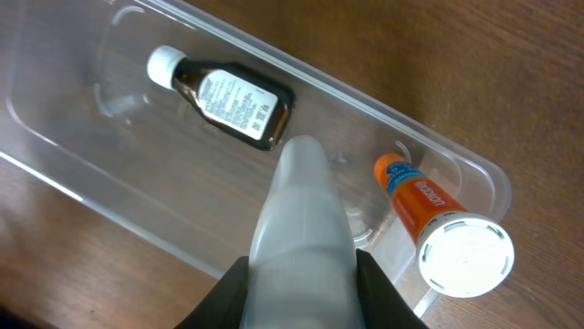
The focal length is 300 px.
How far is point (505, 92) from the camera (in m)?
0.221
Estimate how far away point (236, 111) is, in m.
0.221
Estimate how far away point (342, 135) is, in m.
0.247
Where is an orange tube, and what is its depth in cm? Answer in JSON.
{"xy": [421, 200], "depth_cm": 14.4}
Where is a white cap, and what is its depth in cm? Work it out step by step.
Location: (167, 56)
Endpoints: (156, 82), (172, 47)
Size in pixels = sqrt((172 - 156)^2 + (82 - 47)^2) = 38 px
Real size ≈ 3.0 cm
Distance = focal length * real size / size in pixels = 300 * 3.0 / 38 = 23.7 cm
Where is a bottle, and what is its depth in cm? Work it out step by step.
Location: (242, 101)
Endpoints: (150, 56), (284, 124)
Size in pixels = sqrt((284 - 150)^2 + (124 - 56)^2) = 150 px
Real size ≈ 11.5 cm
Distance = focal length * real size / size in pixels = 300 * 11.5 / 150 = 23.0 cm
